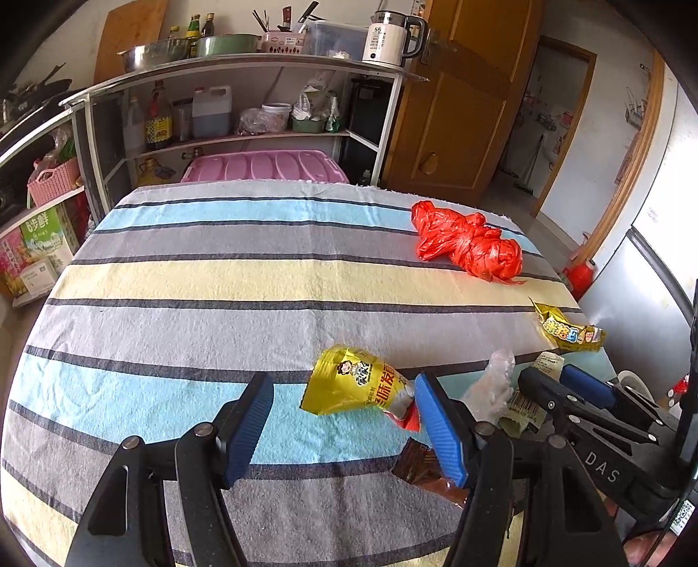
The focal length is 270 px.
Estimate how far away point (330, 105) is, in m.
0.893
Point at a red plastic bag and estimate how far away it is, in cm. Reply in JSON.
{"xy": [476, 247], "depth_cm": 20.3}
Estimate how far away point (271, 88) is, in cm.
84.3
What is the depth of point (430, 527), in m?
0.093
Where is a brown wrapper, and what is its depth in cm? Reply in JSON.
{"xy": [418, 467], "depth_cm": 10.4}
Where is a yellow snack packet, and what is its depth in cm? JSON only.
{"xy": [347, 378], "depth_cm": 12.3}
